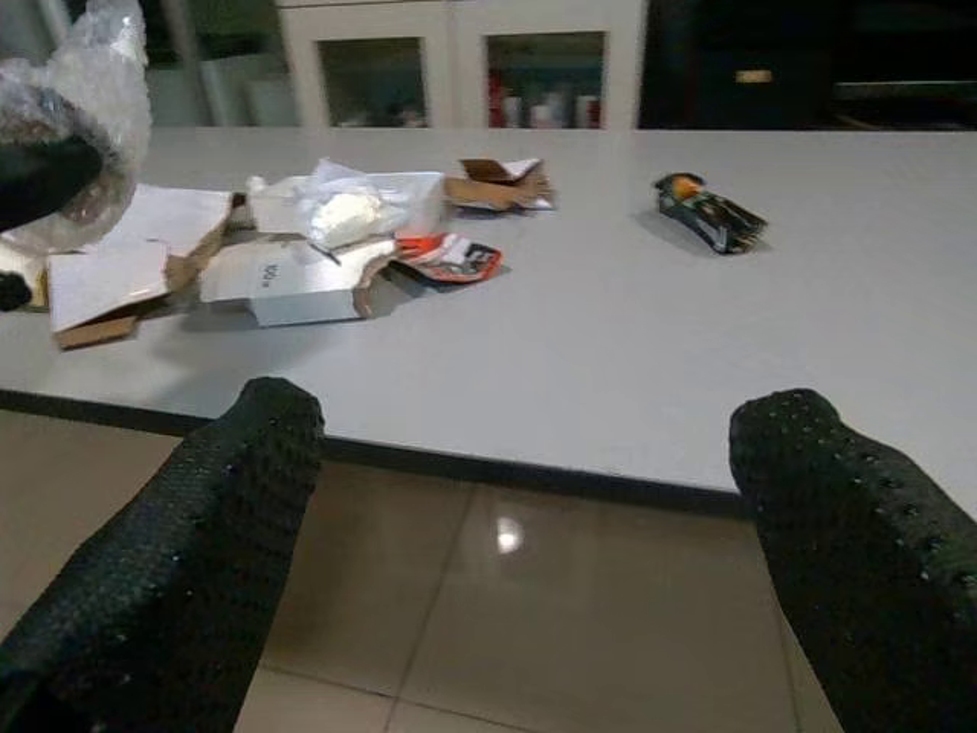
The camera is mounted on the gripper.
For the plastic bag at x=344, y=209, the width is 6.9 centimetres.
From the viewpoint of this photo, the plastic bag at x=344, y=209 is 41.0 centimetres away.
